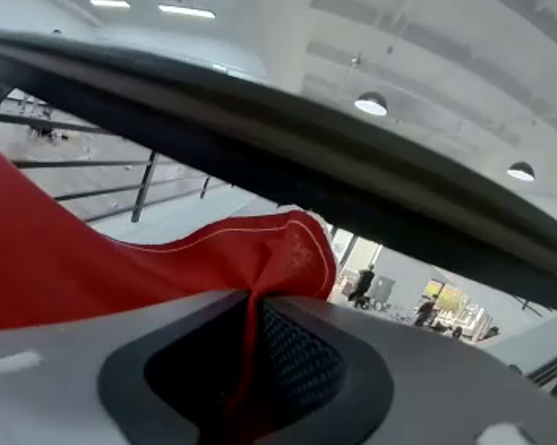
camera depth of point <414, 65>: 3.6m.
straight-line distance point <205, 130> to point <392, 127>: 6.9m.
less depth (point <374, 79> vs point <377, 48>): Point <377, 48>.
